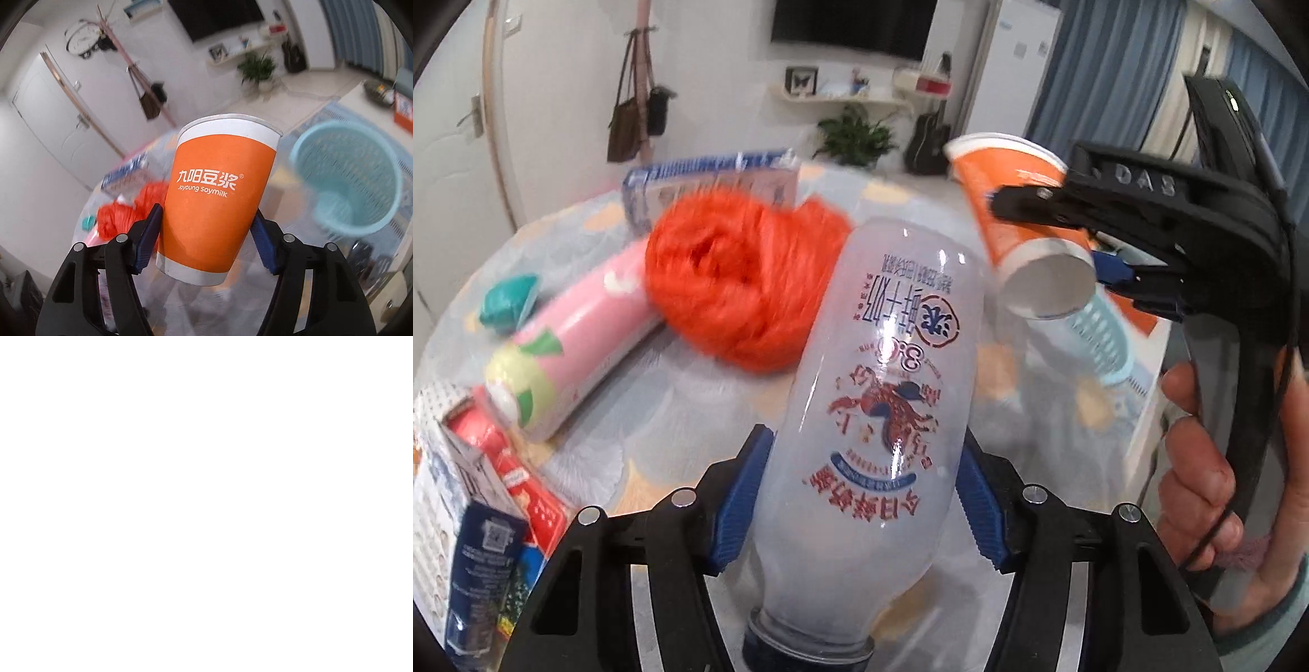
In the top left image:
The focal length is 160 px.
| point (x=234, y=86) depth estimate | 1.727 m. |
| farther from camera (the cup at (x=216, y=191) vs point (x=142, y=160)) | Point (x=142, y=160). |
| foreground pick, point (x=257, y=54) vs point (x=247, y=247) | Point (x=247, y=247). |
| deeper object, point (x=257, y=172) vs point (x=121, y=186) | Point (x=121, y=186). |
